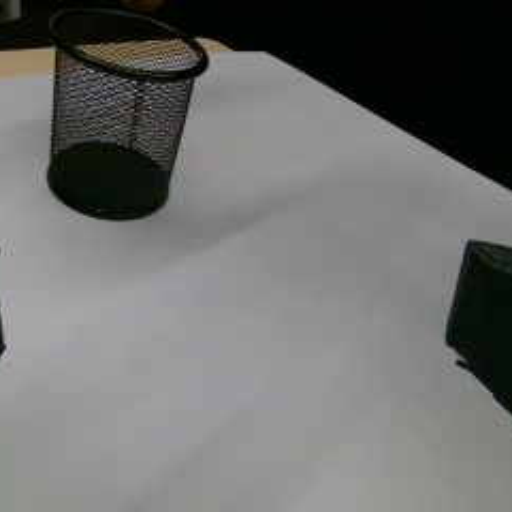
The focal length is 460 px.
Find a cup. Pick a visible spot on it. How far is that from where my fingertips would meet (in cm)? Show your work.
Where the fingertips would meet: pixel (233, 287), depth ≈ 11.4 cm
Cup: pixel (94, 178), depth ≈ 27.7 cm
Forward = object depth − fingertip depth = 27.7 − 11.4 = 16.3 cm
Right of the fingertips ≈ -6.9 cm
Down from the fingertips ≈ -5.4 cm
Total distance = √(forward² + right² + down²) = √(16.3² + (-6.9)² + (-5.4)²) = 18.5 cm
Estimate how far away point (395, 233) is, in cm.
36.6
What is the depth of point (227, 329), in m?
0.252
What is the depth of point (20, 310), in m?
0.228
